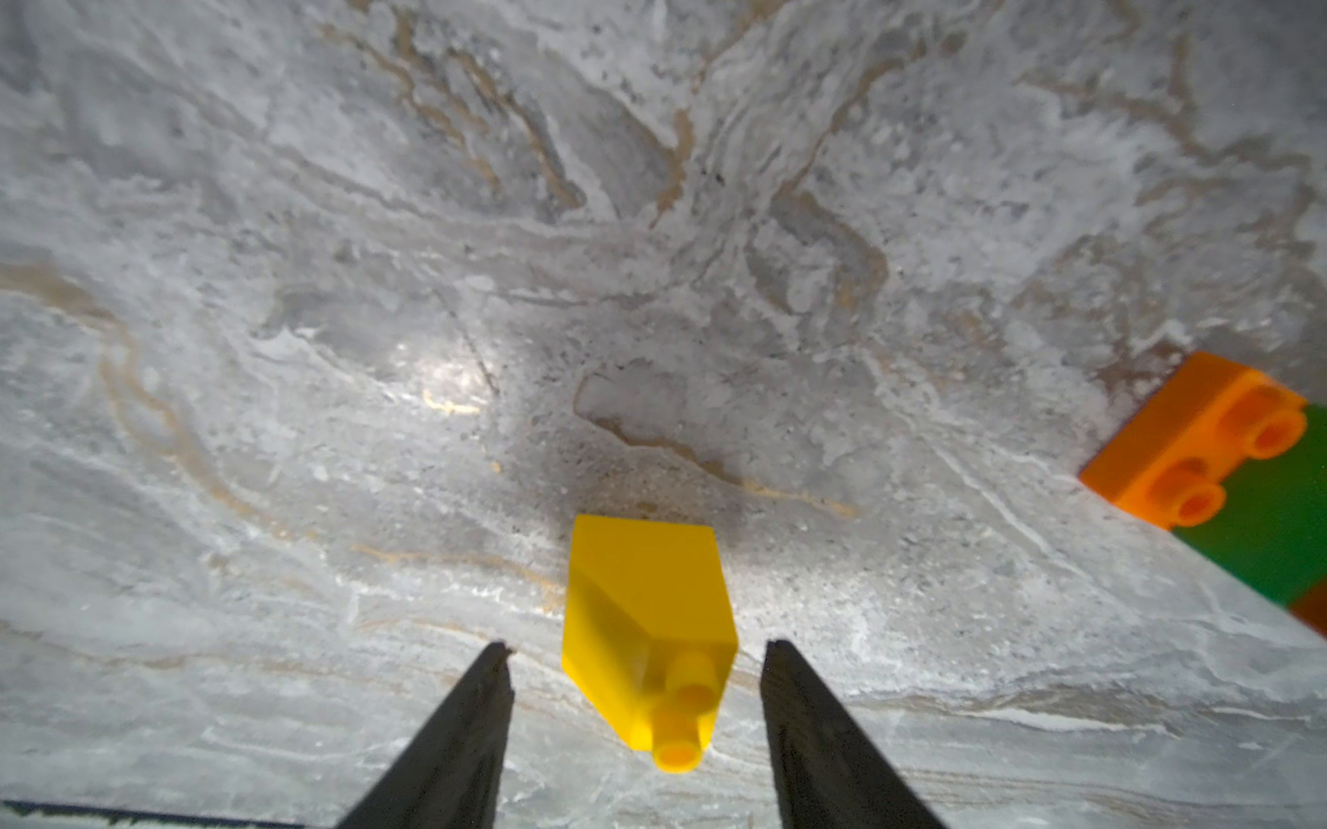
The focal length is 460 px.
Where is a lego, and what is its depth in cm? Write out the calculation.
Pixel: (647, 631)
Opposite edges: (564, 638), (735, 653)
Span in the image = sqrt((735 - 564)^2 + (653 - 638)^2) = 172 px
Physical span: about 3.2 cm
Depth = focal length * physical span / span in the image = 460 * 3.2 / 172 = 8.6 cm
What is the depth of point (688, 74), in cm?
7.0
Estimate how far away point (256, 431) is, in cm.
9.3
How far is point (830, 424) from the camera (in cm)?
9.6
